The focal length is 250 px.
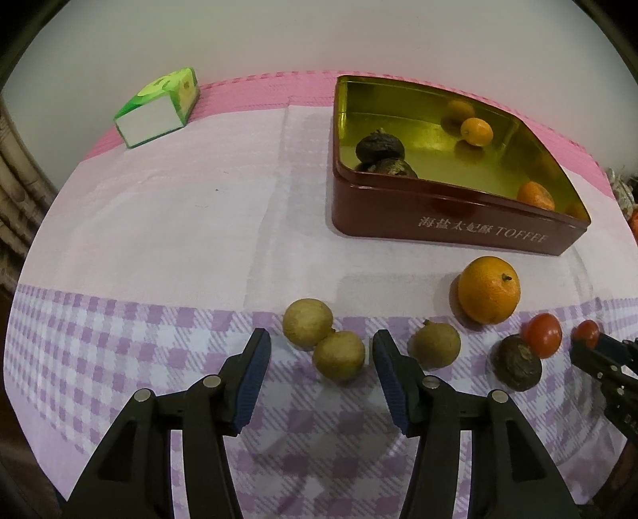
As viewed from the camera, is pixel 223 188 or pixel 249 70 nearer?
pixel 223 188

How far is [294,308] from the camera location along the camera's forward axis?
0.12 meters

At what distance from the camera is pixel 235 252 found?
15.4 cm

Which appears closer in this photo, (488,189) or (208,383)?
(208,383)

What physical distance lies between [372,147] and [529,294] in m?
0.16

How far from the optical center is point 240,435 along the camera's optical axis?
0.337ft

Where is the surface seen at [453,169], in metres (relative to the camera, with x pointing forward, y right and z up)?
(0.195, 0.126, 0.096)

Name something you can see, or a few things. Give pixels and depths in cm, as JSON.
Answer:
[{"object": "tan longan", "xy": [339, 354], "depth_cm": 10.5}, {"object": "green box", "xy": [157, 108], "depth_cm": 20.6}]

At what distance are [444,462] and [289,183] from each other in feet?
0.62

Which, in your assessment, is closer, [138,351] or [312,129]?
[138,351]

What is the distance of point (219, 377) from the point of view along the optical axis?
3.02 inches

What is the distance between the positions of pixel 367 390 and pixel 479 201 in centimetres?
12.3

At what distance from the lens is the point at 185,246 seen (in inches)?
6.19

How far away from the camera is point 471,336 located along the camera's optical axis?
0.13m

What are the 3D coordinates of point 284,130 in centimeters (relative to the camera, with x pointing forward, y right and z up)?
(22.0, -3.7, 14.2)

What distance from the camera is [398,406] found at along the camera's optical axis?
2.79 inches

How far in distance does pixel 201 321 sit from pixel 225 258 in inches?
1.72

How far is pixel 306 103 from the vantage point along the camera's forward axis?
0.824 feet
